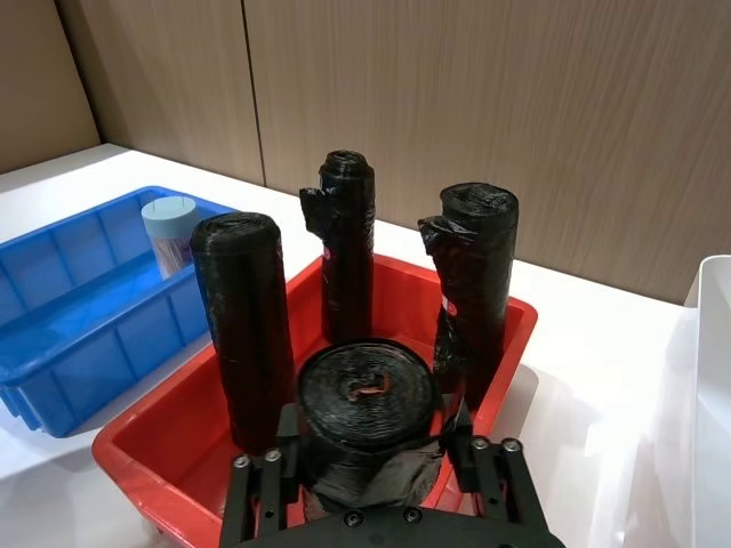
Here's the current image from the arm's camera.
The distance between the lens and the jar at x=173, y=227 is 16.0 inches.
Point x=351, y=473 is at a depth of 4.6 inches.
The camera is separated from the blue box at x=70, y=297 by 17.1 inches.
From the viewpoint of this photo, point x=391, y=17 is 17.8 inches away.
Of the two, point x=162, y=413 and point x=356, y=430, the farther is point x=162, y=413.
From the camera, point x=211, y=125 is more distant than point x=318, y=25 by 6.5 inches.
